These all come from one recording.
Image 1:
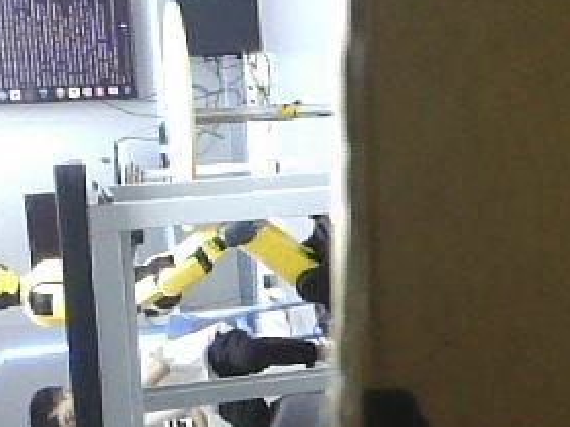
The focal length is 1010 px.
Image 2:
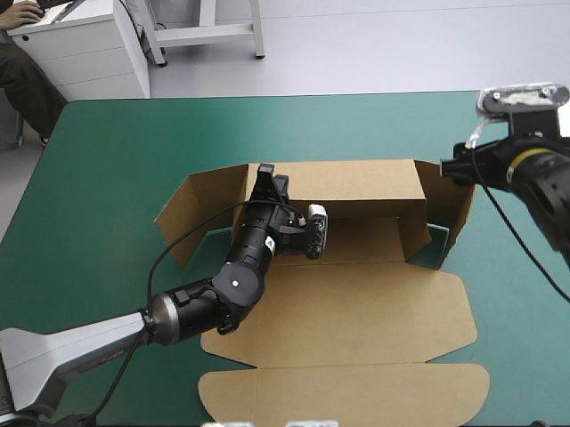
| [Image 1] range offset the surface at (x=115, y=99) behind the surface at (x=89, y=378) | 11ft. |
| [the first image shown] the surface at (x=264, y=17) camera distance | 17ft. |
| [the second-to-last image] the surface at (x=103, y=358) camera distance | 6ft. |
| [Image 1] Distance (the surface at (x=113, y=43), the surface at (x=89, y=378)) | 12ft. |
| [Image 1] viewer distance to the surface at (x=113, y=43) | 18ft. |
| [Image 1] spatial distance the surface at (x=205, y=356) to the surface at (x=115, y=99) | 6ft. |
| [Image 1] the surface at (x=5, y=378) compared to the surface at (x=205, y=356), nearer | The surface at (x=205, y=356). |
